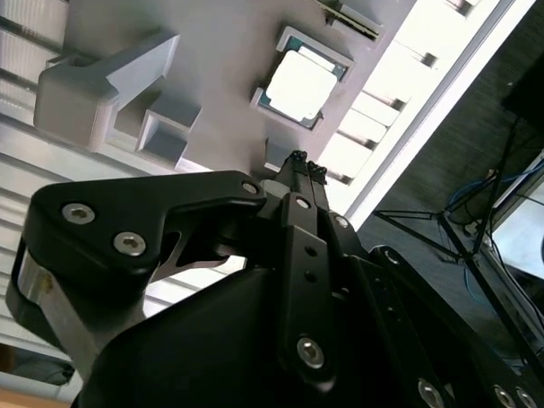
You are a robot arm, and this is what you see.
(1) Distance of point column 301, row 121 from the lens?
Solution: 0.282 meters.
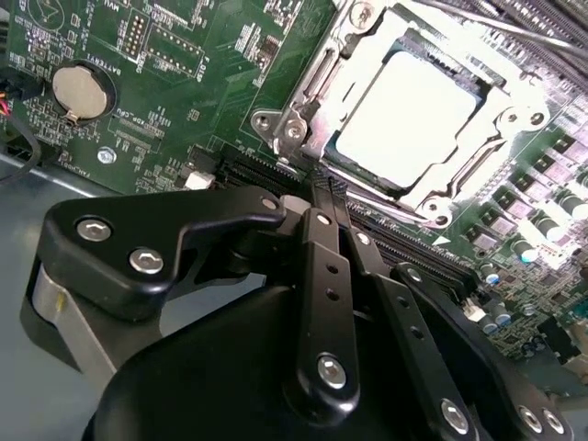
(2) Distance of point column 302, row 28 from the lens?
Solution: 0.129 meters.
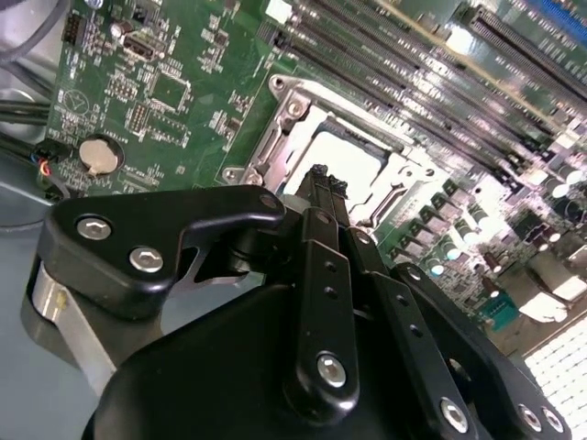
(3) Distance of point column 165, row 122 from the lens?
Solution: 0.187 meters.
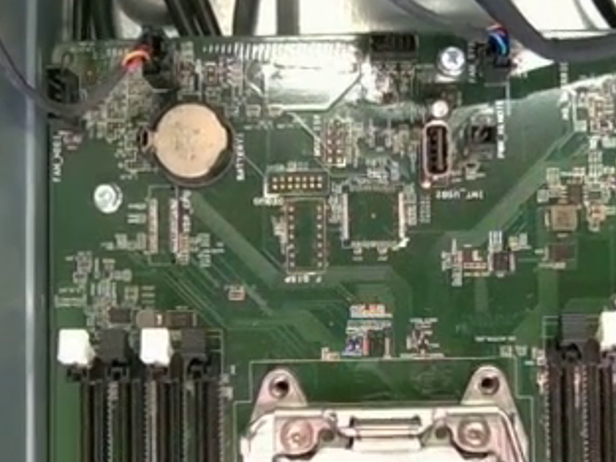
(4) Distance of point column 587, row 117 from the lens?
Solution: 0.212 meters.
